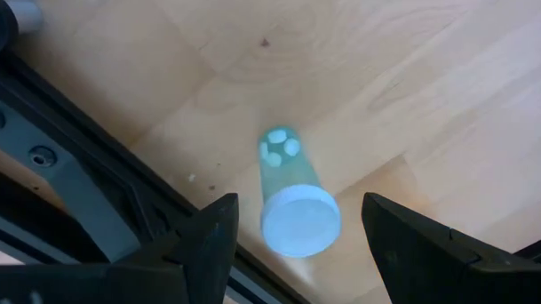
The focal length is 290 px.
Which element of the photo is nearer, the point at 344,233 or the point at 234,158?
the point at 234,158

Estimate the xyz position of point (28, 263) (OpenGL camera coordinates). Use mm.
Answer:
(-110, -51, -128)

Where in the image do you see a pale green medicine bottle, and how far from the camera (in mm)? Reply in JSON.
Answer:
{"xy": [289, 195], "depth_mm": 93}

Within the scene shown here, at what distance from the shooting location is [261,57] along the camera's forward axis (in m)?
0.12

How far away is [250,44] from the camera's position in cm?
11.7

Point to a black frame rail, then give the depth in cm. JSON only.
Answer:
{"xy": [81, 199], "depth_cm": 11.0}

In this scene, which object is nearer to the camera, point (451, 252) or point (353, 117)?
point (451, 252)

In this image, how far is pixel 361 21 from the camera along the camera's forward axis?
119 mm

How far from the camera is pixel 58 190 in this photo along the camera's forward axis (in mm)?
108

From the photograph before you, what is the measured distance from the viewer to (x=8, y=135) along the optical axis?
98mm

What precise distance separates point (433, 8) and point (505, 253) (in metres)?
0.10

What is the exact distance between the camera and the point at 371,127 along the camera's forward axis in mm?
147

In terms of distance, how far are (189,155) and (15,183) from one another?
77 millimetres

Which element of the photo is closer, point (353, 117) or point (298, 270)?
point (353, 117)

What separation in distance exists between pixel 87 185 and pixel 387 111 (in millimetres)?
137

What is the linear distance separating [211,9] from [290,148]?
0.222 feet

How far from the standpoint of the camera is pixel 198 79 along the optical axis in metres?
0.12

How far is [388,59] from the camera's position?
0.425 ft

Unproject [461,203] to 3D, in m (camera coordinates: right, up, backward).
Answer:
(0.127, -0.034, -0.188)
